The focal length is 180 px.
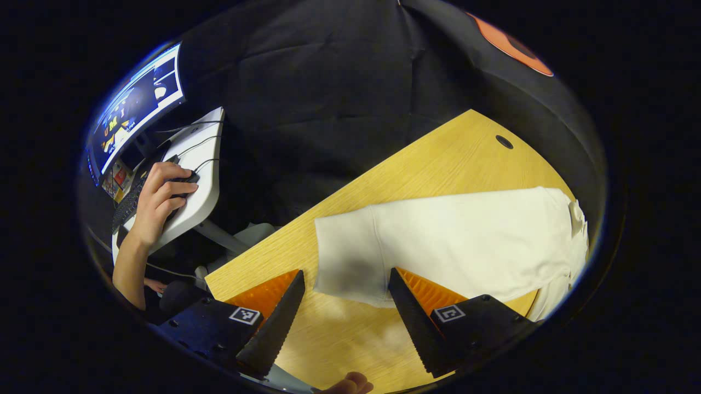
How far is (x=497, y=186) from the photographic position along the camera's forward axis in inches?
8.24

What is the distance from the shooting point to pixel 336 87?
466 mm

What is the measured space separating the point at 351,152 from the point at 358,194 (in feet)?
1.843

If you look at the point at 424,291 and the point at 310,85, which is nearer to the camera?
the point at 424,291

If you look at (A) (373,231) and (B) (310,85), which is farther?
(B) (310,85)

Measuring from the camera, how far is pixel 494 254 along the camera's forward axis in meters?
0.151

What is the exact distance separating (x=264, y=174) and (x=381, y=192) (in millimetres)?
716

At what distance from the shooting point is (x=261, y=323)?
61mm

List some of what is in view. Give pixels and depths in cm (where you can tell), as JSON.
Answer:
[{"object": "wooden table", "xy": [438, 158], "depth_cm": 24.3}, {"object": "cream sweatshirt", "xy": [454, 241], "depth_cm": 16.8}, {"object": "white desk", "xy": [203, 182]}, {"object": "lit monitor", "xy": [134, 106]}]

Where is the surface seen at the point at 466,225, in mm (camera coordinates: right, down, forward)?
(141, 33, 177)

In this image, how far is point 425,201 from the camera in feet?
0.642

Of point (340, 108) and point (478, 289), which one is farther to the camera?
point (340, 108)

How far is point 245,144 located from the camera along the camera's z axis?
593 millimetres

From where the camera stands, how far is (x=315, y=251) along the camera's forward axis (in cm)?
16.7

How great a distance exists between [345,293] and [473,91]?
2.225 feet

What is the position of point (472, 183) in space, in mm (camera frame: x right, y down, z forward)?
(183, -30, 214)

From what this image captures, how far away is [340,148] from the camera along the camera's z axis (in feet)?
2.282

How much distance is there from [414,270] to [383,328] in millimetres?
74
